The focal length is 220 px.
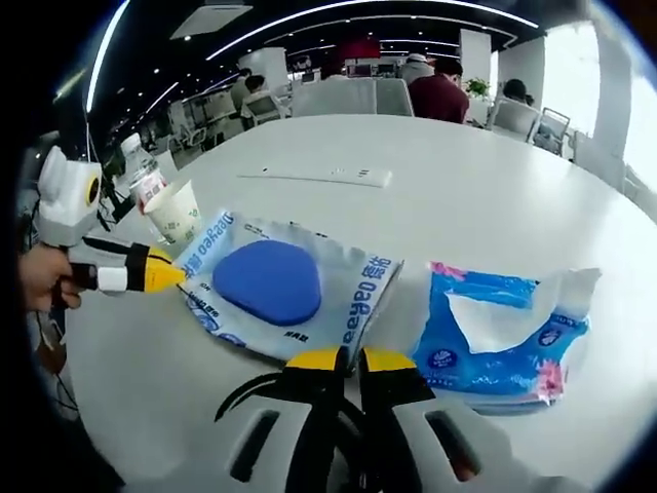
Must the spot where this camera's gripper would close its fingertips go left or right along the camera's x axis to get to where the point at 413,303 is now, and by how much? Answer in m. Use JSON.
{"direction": "right", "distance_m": 0.045}

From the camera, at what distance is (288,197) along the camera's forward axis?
0.311 meters

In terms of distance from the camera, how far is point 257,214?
28.9 cm

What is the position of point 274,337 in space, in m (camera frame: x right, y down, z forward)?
(-0.055, 0.069, 0.153)

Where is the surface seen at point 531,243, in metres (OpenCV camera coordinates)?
(0.240, -0.006, 0.205)

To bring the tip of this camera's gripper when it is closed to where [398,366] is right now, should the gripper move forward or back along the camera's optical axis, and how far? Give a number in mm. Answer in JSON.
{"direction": "back", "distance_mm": 44}

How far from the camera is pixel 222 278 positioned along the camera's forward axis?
0.619 feet

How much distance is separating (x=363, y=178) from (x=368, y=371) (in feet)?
0.995

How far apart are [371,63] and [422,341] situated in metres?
3.664

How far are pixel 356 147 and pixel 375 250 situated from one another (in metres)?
0.328

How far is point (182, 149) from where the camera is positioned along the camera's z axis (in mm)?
3356

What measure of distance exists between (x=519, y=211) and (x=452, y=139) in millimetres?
356

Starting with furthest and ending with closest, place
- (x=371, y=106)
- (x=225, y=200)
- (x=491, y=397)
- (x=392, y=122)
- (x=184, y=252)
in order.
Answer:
(x=371, y=106)
(x=392, y=122)
(x=225, y=200)
(x=184, y=252)
(x=491, y=397)

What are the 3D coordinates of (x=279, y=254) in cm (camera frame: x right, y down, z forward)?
(-6.4, 0.5, 20.6)

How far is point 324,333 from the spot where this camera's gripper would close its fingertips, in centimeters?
3.5

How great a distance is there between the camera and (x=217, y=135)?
3570mm

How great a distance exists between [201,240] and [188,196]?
0.058m

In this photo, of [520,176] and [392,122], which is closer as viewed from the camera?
[520,176]

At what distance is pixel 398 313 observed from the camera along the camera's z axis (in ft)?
0.546

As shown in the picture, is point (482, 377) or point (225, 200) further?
point (225, 200)

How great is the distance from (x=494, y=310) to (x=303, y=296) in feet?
0.461

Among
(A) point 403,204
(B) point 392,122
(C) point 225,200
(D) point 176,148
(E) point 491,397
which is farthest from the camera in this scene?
(D) point 176,148

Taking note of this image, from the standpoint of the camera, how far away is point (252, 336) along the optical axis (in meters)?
0.153

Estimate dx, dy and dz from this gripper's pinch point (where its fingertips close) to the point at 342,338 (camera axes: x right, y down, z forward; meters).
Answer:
(-0.014, 0.006, 0.011)

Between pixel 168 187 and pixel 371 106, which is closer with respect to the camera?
pixel 168 187

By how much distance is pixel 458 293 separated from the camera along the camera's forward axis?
10.8 cm

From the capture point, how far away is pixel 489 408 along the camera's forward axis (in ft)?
0.314
